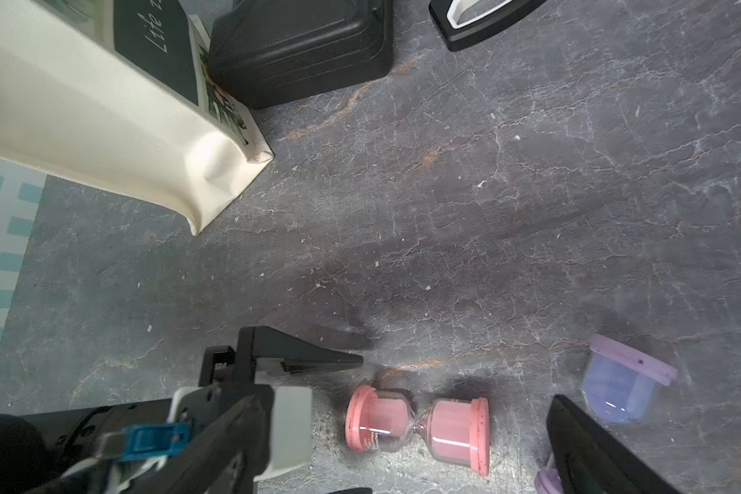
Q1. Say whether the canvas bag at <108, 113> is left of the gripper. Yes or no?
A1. Yes

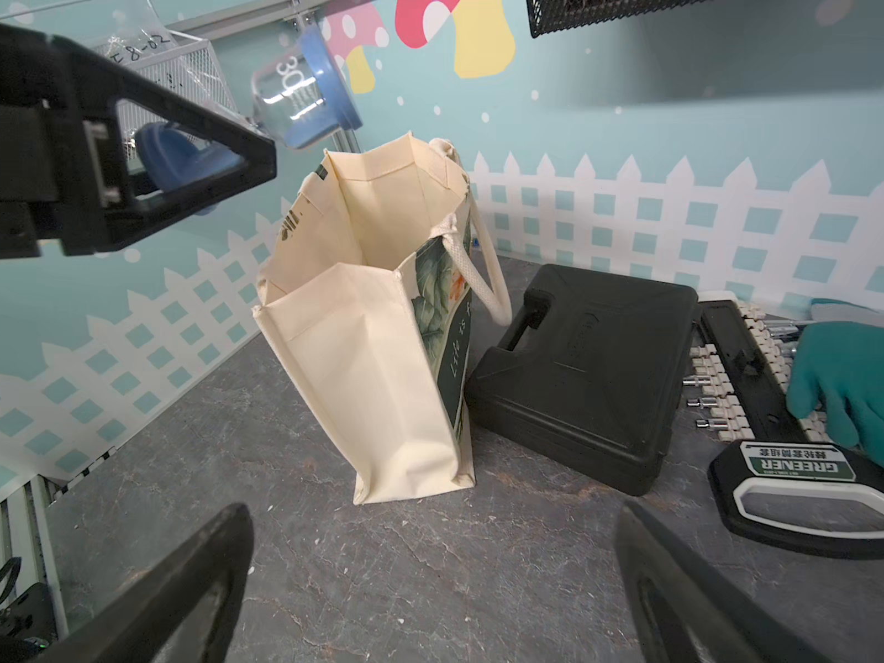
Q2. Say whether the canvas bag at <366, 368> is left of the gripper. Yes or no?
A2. Yes

